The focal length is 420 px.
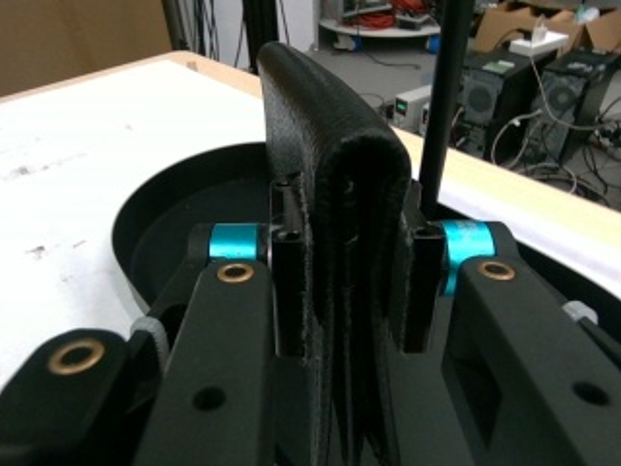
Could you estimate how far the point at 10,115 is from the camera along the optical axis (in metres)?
0.436

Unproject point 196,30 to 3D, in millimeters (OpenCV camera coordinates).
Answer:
(-306, -547, 1130)

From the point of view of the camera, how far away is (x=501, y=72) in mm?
1311

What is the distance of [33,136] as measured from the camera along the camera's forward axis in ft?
1.301

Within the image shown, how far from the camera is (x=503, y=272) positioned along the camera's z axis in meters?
0.078

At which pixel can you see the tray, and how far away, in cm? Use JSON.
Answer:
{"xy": [179, 214], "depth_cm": 28.6}

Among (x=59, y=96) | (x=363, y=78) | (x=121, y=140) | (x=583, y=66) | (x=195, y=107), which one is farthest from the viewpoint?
(x=363, y=78)

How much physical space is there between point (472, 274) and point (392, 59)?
2.691 metres

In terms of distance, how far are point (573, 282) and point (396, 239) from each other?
149 millimetres

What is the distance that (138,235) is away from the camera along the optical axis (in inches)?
10.22

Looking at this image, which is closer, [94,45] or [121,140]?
[121,140]

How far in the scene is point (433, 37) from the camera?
8.496 ft

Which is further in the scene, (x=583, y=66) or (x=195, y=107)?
(x=583, y=66)

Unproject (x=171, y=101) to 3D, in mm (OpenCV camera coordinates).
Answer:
(-147, -139, 444)

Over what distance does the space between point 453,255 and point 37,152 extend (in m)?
0.400

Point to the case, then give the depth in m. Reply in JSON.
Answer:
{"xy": [332, 146], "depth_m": 0.085}

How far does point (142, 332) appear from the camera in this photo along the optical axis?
6.8 centimetres

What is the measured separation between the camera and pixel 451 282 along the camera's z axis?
88mm

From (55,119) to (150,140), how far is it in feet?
0.430
